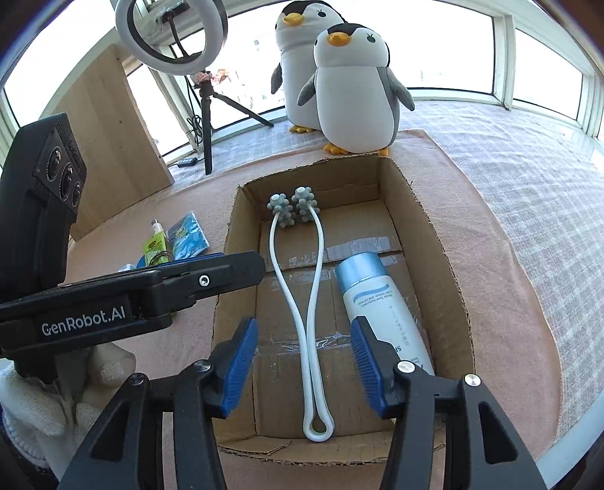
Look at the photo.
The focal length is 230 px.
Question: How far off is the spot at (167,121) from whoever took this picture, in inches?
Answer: 18.0 in

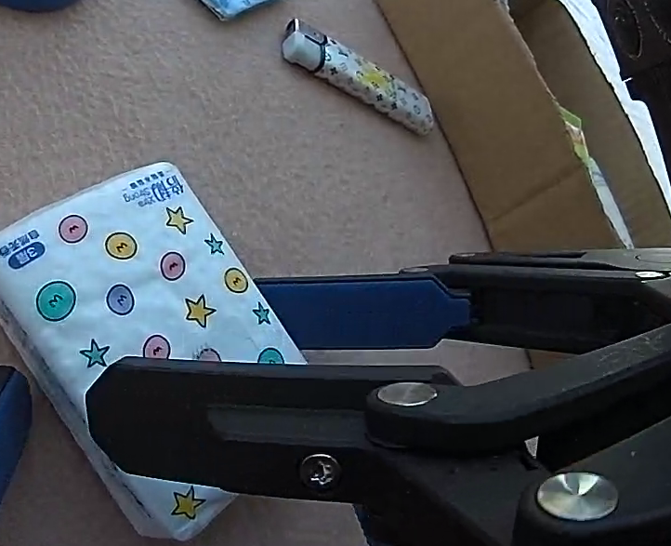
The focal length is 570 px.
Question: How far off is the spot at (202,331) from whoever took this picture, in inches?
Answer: 4.8 in

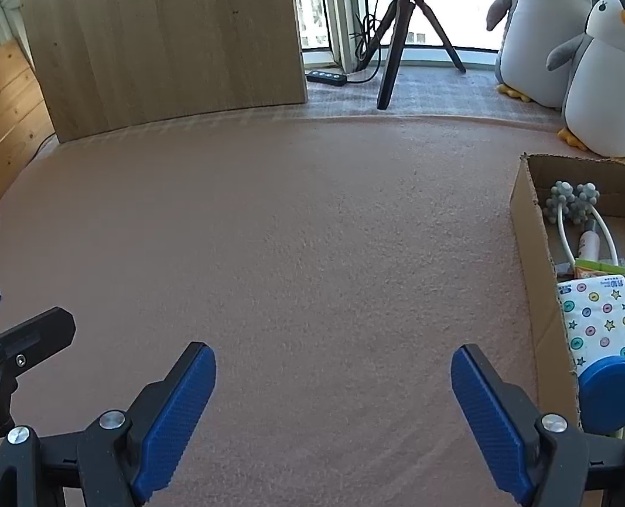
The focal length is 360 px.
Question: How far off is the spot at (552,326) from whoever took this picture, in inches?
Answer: 7.4 in

